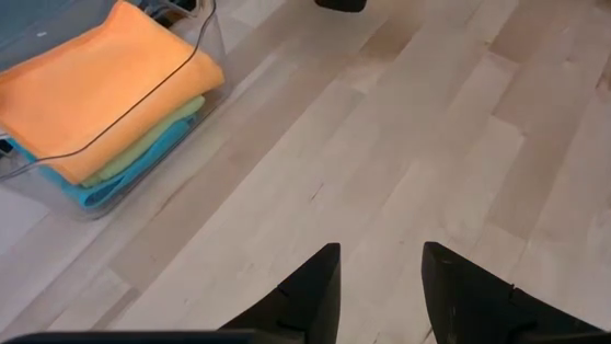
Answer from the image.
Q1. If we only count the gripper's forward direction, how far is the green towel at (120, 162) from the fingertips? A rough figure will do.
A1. About 239 mm along the axis.

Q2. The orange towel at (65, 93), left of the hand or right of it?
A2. Easy: left.

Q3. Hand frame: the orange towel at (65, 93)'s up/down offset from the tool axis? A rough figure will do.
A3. 36 mm up.

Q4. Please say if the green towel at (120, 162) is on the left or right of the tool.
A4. My answer: left.

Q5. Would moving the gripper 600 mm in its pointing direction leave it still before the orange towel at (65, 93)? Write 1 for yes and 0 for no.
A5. 0

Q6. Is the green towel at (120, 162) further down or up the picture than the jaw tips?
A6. The green towel at (120, 162) is further up in the picture.

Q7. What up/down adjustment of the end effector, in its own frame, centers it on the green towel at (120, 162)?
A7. Move 27 mm down.

